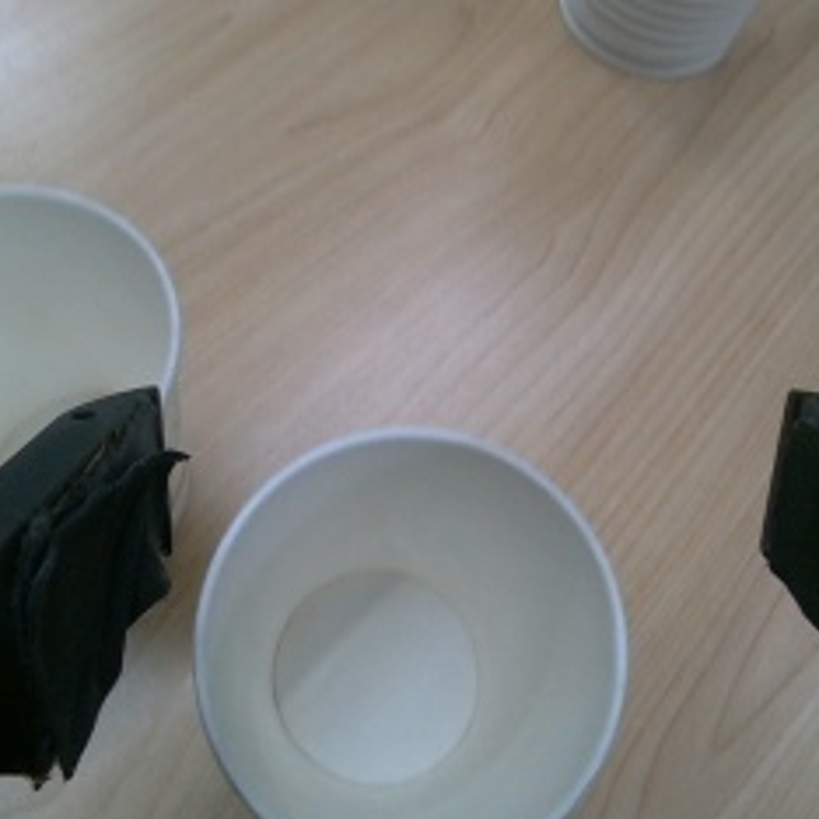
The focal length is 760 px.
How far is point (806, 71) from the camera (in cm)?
30.8
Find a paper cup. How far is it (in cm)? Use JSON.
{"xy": [663, 40], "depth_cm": 28.4}
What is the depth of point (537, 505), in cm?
14.6
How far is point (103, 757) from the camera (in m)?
0.184
